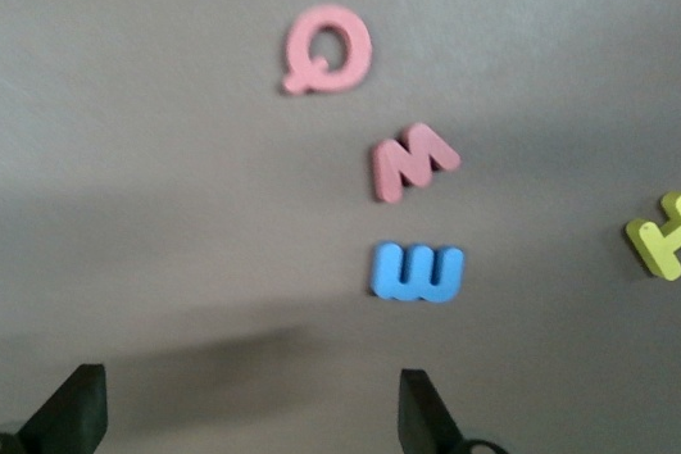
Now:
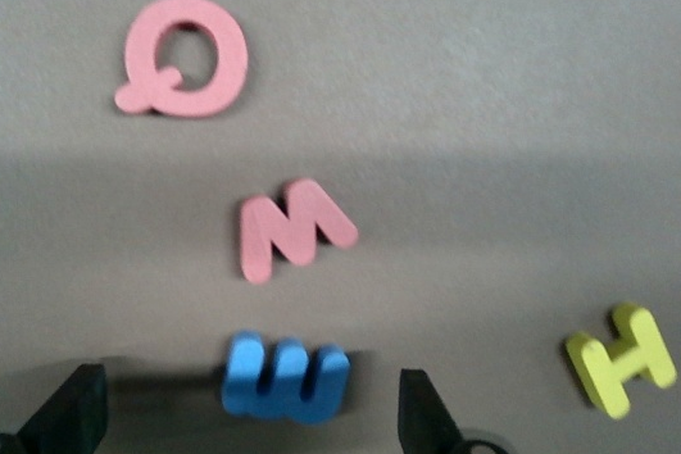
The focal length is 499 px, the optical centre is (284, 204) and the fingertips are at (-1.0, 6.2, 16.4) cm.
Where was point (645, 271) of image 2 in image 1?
out of view
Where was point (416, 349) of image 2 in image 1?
[509, 242]
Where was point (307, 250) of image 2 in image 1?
[425, 175]
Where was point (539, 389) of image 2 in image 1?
[608, 265]
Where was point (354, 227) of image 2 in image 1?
[457, 155]
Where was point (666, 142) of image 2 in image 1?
out of view
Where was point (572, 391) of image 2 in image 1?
[635, 264]
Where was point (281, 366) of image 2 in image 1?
[414, 261]
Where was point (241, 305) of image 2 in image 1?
[381, 221]
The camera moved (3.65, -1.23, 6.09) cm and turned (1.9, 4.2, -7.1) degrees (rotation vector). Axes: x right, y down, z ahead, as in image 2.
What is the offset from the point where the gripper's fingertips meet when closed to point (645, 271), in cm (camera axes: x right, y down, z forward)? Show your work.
Match in image 1: out of view, so can't triangulate
Depth by eye ≈ 17.5 cm
Right of the camera = (x - centre x) × depth / focal length = (645 - 284) × 17.5 / 499 = 12.7 cm
Down from the camera = (y - centre y) × depth / focal length = (271 - 204) × 17.5 / 499 = 2.3 cm
Offset = (right, down, depth) - fingertips = (12.7, 2.3, 17.5) - (-1.0, 6.2, 16.4) = (13.7, -3.9, 1.1) cm
Between the fingers? no
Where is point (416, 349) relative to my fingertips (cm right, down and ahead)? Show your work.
Match in image 1: (509, 242)
Lens distortion: small
Corrected for the turn = (509, 242) rotated by (-1.9, -4.2, 7.1) degrees = (460, 282)
Parallax in y = 282 - 349 = -67 px
Pixels from centre = 282 - 204 = 78 px
Depth = (focal length × move down - pixels from centre × move ahead) / parallax = (499 × (-1.23) - 78 × 6.09) / (-67) = (-613.77 - 475.02) / (-67) = -1088.79 / (-67) = 16.3 cm
Right of the camera = (x - centre x) × depth / focal length = (416 - 284) × 16.3 / 499 = 4.3 cm
Down from the camera = (y - centre y) × depth / focal length = (349 - 204) × 16.3 / 499 = 4.7 cm
Offset = (right, down, depth) - fingertips = (4.3, 4.7, 16.3) - (-1.0, 6.2, 16.4) = (5.3, -1.5, -0.1) cm
Between the fingers? no
